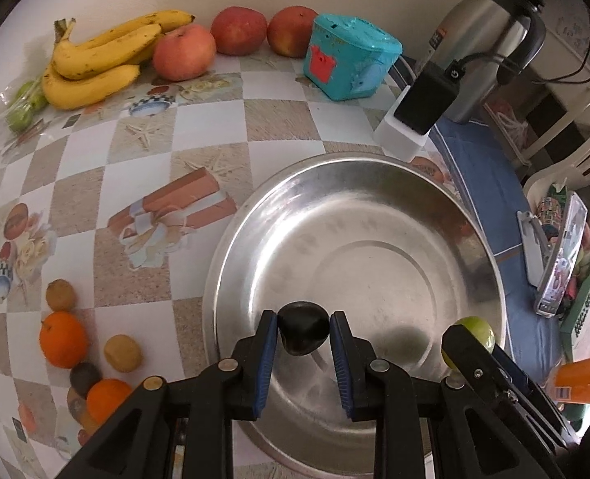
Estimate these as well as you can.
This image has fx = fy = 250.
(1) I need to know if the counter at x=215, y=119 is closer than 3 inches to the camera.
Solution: no
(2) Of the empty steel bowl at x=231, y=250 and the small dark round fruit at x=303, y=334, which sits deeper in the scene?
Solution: The empty steel bowl is further away.
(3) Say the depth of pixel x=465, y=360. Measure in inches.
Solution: Somewhere near 3.9 inches.
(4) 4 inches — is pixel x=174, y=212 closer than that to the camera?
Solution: no
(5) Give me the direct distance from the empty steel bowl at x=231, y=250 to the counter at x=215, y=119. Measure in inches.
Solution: Roughly 5.6 inches.
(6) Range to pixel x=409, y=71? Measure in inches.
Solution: 11.6 inches.
